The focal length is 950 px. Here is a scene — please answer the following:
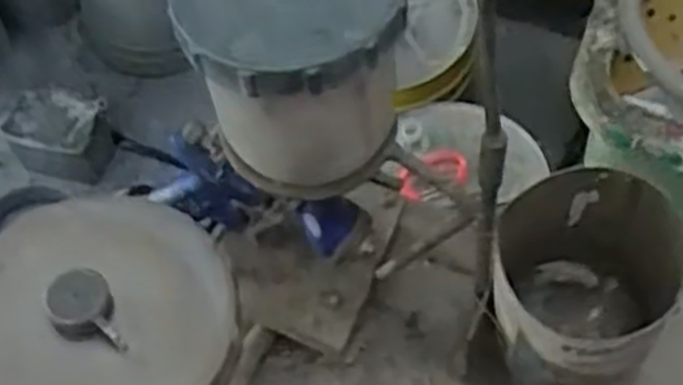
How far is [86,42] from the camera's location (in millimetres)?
1886

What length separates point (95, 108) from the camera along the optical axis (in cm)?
166.7

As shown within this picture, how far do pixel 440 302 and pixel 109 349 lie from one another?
1.200ft

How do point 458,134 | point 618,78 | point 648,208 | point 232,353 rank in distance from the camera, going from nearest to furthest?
point 232,353 < point 648,208 < point 618,78 < point 458,134

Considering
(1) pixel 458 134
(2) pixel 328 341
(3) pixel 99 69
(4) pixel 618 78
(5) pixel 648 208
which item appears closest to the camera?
(5) pixel 648 208

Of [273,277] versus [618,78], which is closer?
[273,277]

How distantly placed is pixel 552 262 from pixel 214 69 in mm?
333

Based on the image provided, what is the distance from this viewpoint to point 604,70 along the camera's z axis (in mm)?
1050

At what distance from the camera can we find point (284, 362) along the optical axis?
25.40 inches

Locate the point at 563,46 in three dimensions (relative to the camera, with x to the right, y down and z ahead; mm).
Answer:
(455, -299, 1931)

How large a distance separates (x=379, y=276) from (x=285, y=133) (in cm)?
22.2

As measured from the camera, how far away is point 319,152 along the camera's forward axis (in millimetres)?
454

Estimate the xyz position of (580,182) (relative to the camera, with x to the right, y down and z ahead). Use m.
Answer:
(0.136, -0.006, 0.539)

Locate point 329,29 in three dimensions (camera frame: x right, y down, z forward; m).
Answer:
(-0.005, -0.070, 0.405)

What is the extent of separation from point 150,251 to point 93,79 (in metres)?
1.67

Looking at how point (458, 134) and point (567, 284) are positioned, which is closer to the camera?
point (567, 284)

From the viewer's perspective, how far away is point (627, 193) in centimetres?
53.8

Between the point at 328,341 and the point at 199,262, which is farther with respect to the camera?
the point at 328,341

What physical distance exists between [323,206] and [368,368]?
0.13m

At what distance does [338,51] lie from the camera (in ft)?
1.30

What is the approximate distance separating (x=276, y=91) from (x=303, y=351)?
0.28 m

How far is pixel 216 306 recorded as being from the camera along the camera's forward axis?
13.30 inches

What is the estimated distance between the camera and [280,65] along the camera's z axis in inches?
15.50
